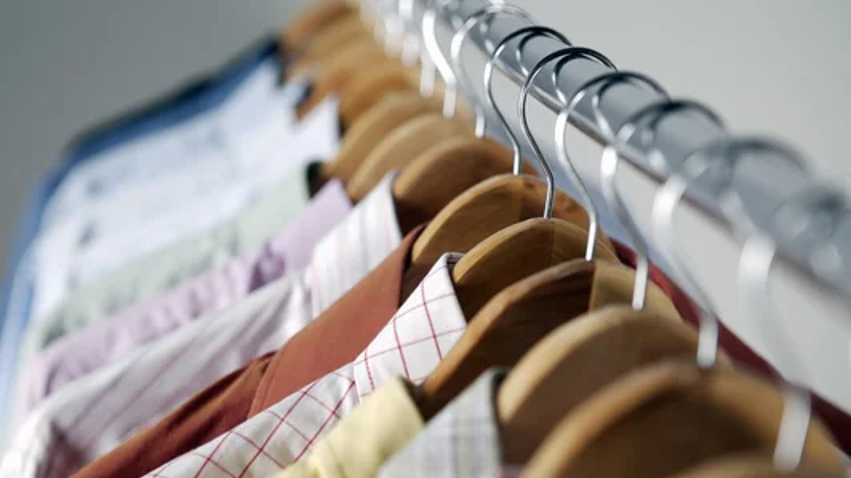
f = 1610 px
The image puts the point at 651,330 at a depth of 61.5 cm.
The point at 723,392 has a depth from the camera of 57.3 cm.
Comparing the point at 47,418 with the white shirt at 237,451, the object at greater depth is the point at 47,418.
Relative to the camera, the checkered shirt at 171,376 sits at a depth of 83.9 cm.
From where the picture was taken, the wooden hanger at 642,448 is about 57.2 cm away.
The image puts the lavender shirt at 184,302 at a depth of 90.7 cm.
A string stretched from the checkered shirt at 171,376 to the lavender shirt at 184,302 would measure 7.9 cm.
